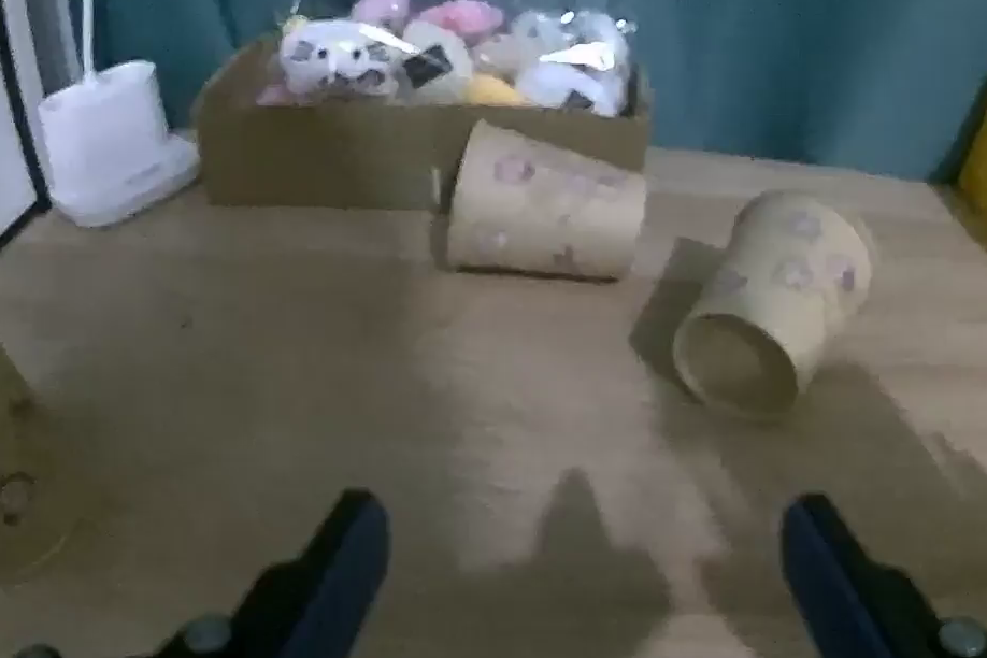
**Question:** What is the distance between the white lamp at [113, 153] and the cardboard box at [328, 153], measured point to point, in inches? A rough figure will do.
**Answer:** 7 in

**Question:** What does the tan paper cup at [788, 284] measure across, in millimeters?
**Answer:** 50 mm

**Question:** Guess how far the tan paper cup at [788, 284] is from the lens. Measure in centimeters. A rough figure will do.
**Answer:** 23 cm

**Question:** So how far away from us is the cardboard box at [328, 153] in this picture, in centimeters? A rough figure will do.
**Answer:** 33 cm

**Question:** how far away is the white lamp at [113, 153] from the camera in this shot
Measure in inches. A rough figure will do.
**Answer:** 13 in

